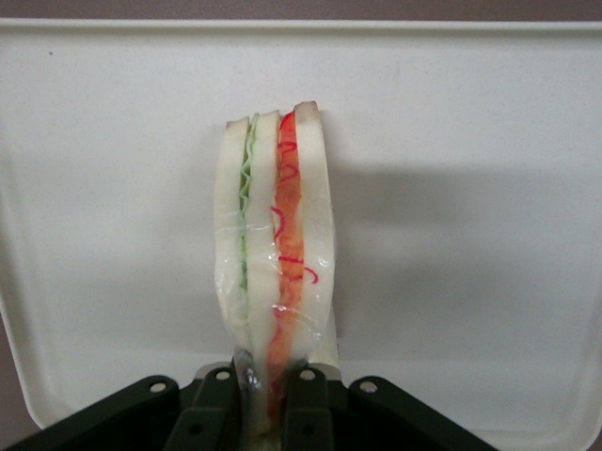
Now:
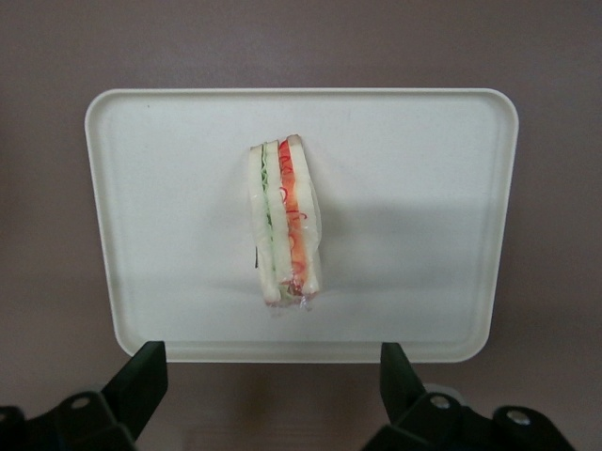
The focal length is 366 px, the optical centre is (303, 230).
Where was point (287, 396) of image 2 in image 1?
out of view
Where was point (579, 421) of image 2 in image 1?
out of view
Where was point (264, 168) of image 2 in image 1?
[247, 165]
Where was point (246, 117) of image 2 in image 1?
[219, 76]
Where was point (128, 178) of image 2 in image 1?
[29, 174]
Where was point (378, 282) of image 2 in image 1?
[427, 345]
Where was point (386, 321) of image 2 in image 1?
[434, 400]
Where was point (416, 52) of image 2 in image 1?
out of view
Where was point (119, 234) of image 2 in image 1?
[24, 261]
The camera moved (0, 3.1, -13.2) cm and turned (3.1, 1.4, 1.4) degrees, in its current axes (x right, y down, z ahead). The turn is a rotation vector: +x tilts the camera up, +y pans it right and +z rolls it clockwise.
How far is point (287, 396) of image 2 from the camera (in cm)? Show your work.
Match in image 1: out of view, so can't triangulate
Estimated depth ≈ 39.3 cm
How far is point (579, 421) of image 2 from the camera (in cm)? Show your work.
Match in image 1: out of view, so can't triangulate
Estimated depth ≈ 39.4 cm
